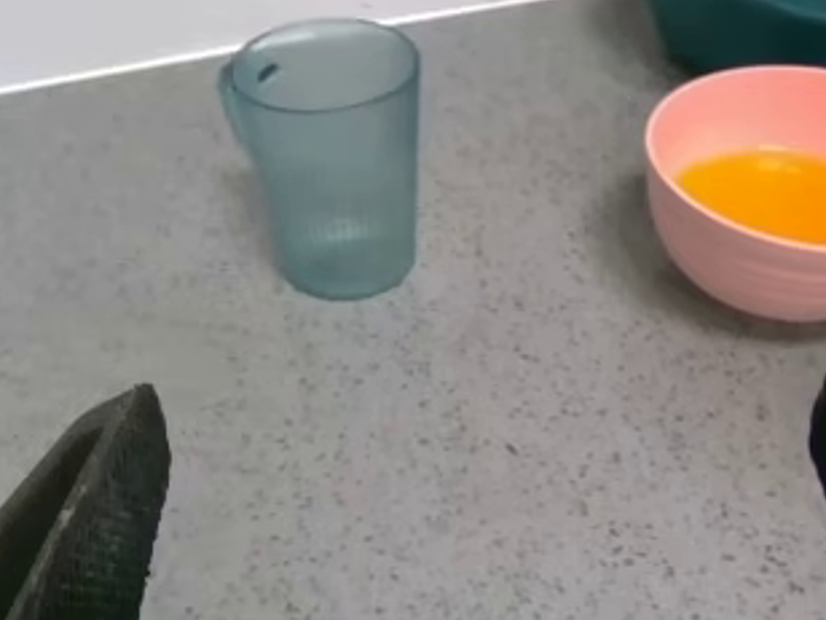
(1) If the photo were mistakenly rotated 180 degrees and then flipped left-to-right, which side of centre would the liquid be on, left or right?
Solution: right
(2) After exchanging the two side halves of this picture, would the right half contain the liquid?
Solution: no
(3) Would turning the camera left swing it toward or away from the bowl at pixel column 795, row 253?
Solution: away from
